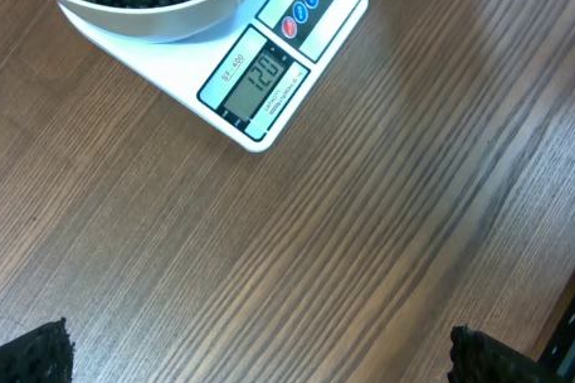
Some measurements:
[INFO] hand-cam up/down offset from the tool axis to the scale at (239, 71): Up: 0.029 m
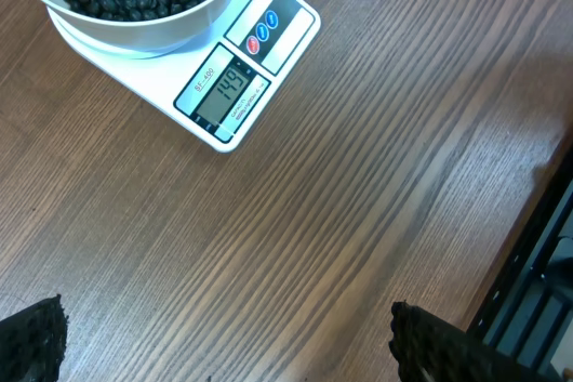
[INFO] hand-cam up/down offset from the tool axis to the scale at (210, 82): Up: 0.029 m
